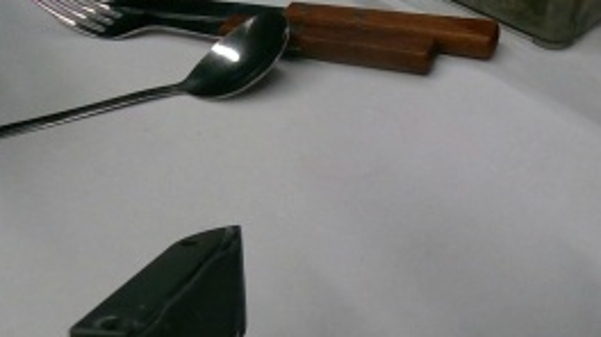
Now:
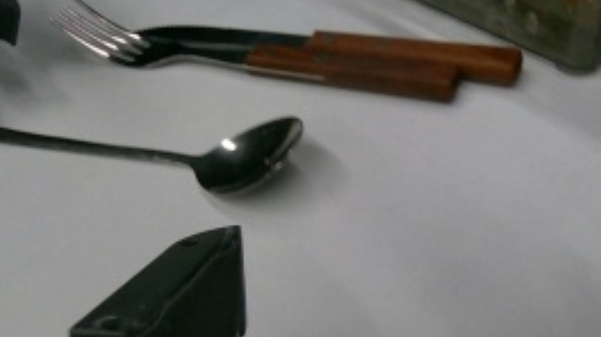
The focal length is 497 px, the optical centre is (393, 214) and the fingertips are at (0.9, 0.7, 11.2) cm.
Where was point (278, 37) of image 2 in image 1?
[253, 8]
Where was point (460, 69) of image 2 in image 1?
[437, 41]
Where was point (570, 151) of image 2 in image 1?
[545, 122]
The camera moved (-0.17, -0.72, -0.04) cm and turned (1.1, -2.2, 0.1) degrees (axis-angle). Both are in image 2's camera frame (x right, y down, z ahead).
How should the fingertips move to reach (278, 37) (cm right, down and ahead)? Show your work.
Match in image 1: (253, 8)
Lens distortion: small
Corrected for the turn = (253, 8) rotated by (-1.1, 2.2, -0.1) degrees = (274, 21)
Shift in y = 21 - 37 = -16 px
Pixels from centre = 21 - 214 = -193 px
Depth = (focal length · move down - pixels from centre · move ahead) / shift = (497 · (-0.72) - (-193) · (-0.04)) / (-16) = (-357.84 - 7.72) / (-16) = -365.56 / (-16) = 22.8 cm
Right of the camera = (x - centre x) · depth / focal length = (278 - 393) · 22.8 / 497 = -5.3 cm
Down from the camera = (y - centre y) · depth / focal length = (37 - 214) · 22.8 / 497 = -8.1 cm
From the fingertips = (right, down, depth) - fingertips = (-5.3, -8.1, 22.8) - (0.9, 0.7, 11.2) = (-6.2, -8.8, 11.6) cm
Between the fingers? no
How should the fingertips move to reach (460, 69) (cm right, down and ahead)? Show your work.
Match in image 1: (437, 41)
Lens distortion: small
Corrected for the turn = (437, 41) rotated by (-1.1, 2.2, -0.1) degrees = (456, 51)
Shift in y = 51 - 69 = -18 px
Pixels from centre = 51 - 214 = -163 px
Depth = (focal length · move down - pixels from centre · move ahead) / shift = (497 · (-0.72) - (-163) · (-0.04)) / (-18) = (-357.84 - 6.52) / (-18) = -364.36 / (-18) = 20.2 cm
Right of the camera = (x - centre x) · depth / focal length = (460 - 393) · 20.2 / 497 = 2.7 cm
Down from the camera = (y - centre y) · depth / focal length = (69 - 214) · 20.2 / 497 = -5.9 cm
From the fingertips = (right, down, depth) - fingertips = (2.7, -5.9, 20.2) - (0.9, 0.7, 11.2) = (1.8, -6.6, 9.0) cm
Between the fingers? no
